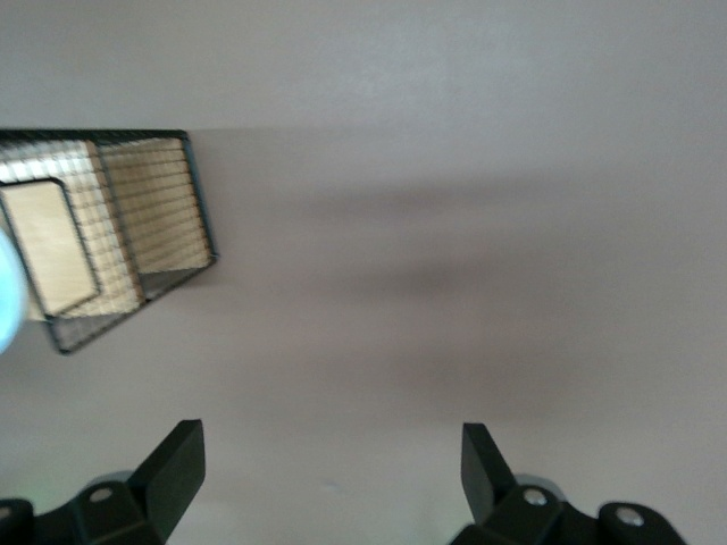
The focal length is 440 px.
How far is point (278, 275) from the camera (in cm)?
54.0
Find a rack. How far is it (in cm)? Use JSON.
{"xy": [115, 226], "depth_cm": 38.2}
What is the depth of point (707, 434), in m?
0.530
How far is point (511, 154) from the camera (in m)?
0.456
